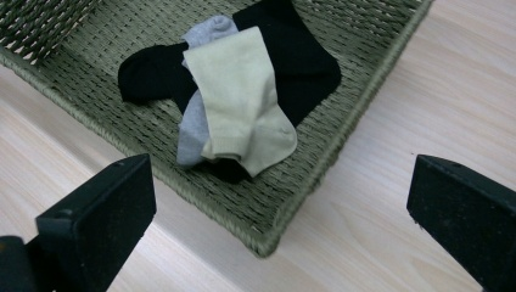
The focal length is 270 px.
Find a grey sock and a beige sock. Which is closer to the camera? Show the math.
Grey sock: at (217, 27), depth: about 31.1 cm
Beige sock: at (253, 136), depth: about 25.2 cm
Comparison: 25.2 < 31.1
Closer: beige sock
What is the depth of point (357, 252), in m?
0.25
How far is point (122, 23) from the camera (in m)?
0.35
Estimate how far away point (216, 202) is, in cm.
27.0
